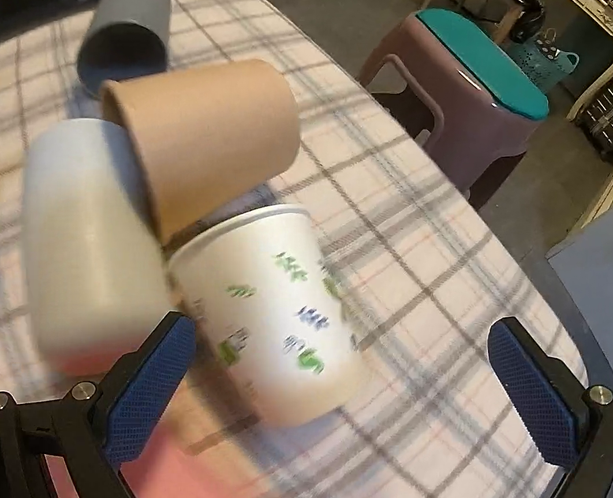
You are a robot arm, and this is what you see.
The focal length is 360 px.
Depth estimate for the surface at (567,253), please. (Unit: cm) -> 90 centimeters.
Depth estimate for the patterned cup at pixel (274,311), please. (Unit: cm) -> 13 centimeters.
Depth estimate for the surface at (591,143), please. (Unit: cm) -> 153 centimeters.
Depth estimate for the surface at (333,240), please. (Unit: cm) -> 22 centimeters.
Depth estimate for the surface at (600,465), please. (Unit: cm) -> 4 centimeters.
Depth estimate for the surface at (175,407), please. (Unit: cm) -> 16 centimeters.
